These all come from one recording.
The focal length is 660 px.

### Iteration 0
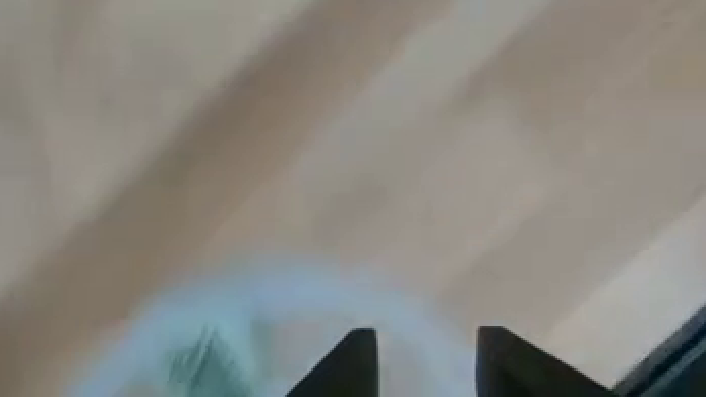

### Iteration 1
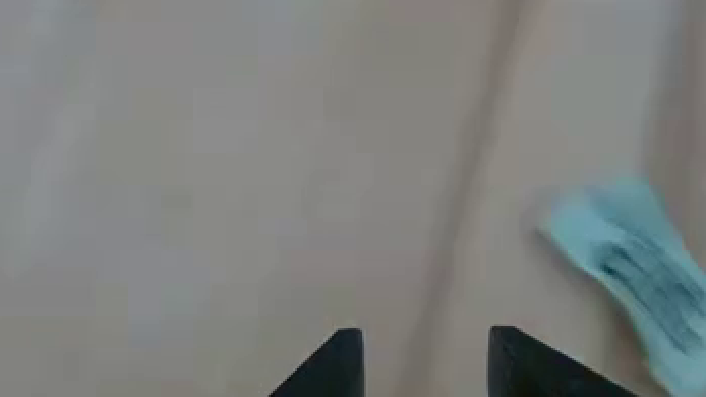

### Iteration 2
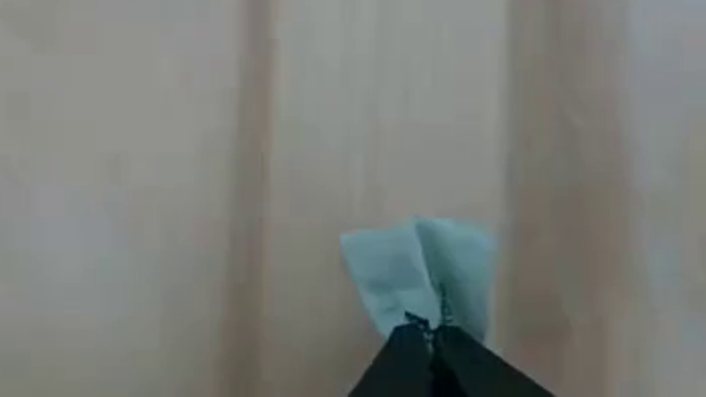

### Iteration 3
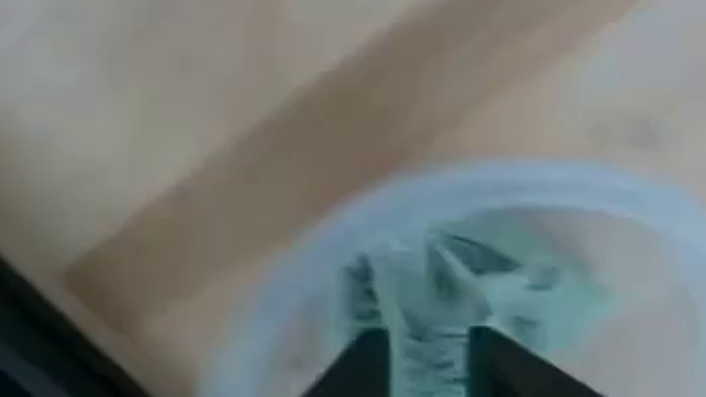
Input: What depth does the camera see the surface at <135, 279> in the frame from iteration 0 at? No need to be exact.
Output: 182 mm
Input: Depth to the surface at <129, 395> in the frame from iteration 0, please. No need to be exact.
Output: 195 mm
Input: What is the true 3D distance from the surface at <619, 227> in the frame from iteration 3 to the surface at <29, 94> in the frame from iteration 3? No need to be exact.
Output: 134 mm
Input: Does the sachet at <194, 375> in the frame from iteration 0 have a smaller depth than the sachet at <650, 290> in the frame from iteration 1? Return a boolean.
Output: false
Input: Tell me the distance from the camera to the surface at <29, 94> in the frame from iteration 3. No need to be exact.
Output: 140 mm
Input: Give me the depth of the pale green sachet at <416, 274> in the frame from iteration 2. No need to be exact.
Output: 107 mm
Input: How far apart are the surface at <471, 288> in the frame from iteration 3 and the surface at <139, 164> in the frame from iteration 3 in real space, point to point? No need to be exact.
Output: 78 mm
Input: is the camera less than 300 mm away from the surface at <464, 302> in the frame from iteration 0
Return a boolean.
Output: true
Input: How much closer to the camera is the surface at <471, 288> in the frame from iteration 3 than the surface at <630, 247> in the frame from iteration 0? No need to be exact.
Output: 76 mm
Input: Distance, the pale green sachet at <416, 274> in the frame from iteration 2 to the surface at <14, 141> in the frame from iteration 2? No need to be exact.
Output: 67 mm
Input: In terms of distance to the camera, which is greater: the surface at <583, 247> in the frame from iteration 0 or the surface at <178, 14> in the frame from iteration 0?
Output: the surface at <583, 247> in the frame from iteration 0
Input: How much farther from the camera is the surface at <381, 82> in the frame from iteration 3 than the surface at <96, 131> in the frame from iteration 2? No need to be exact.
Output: 33 mm
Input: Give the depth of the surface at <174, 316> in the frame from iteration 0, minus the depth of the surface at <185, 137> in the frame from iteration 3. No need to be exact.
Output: 45 mm
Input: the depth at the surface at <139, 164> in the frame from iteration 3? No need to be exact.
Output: 146 mm
